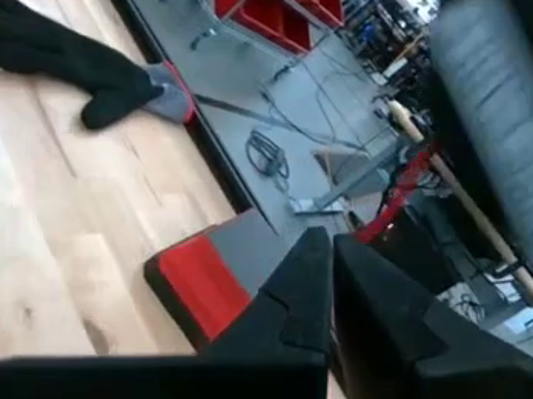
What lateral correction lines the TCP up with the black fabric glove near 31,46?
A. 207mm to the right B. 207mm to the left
B. 207mm to the left
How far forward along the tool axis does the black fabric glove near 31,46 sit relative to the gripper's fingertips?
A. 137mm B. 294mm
B. 294mm
